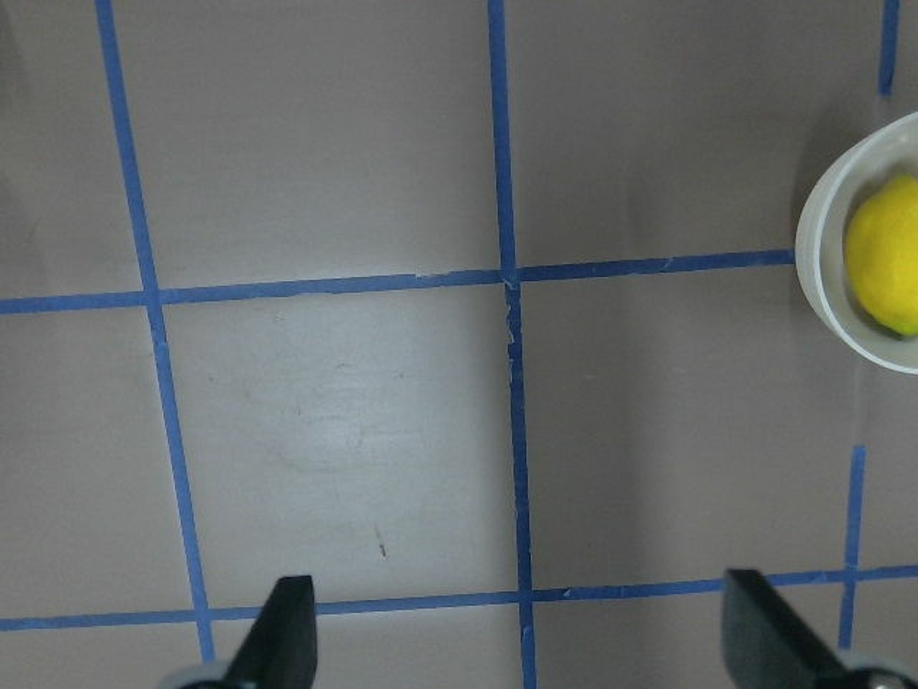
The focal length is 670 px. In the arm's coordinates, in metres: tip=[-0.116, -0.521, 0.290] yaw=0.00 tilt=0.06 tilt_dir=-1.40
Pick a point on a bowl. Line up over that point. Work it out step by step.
Bowl: pixel (887, 154)
Where the gripper would land: (479, 356)
Error right in the image ≈ 0.263 m
Error up in the image ≈ 0.126 m
Image right, in the arm's axes = (cos(yaw), sin(yaw)) = (cos(0.00), sin(0.00)) = (1.000, 0.000)
Image up, in the arm's axes = (-sin(yaw), cos(yaw)) = (0.000, 1.000)
Move = error right · image right + error up · image up = 0.263 · (1.000, 0.000) + 0.126 · (0.000, 1.000) = (0.263, 0.126) m
Target = tip + move = (-0.116, -0.521) + (0.263, 0.126) = (0.147, -0.395) m
Length of the move = √(0.263² + 0.126²) = 0.292 m
Lined up before the move (within 0.02 m)? 0.292 ≥ 0.02, so no
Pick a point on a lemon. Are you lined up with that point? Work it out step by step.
Lemon: pixel (881, 244)
Where the gripper would land: (479, 356)
Error right in the image ≈ 0.238 m
Error up in the image ≈ 0.070 m
Image right, in the arm's axes = (cos(yaw), sin(yaw)) = (cos(0.00), sin(0.00)) = (1.000, 0.000)
Image up, in the arm's axes = (-sin(yaw), cos(yaw)) = (0.000, 1.000)
Move = error right · image right + error up · image up = 0.238 · (1.000, 0.000) + 0.070 · (0.000, 1.000) = (0.238, 0.070) m
Target = tip + move = (-0.116, -0.521) + (0.238, 0.070) = (0.122, -0.451) m
Length of the move = √(0.238² + 0.070²) = 0.248 m
Lined up (within 0.02 m)? 0.248 ≥ 0.02, so no
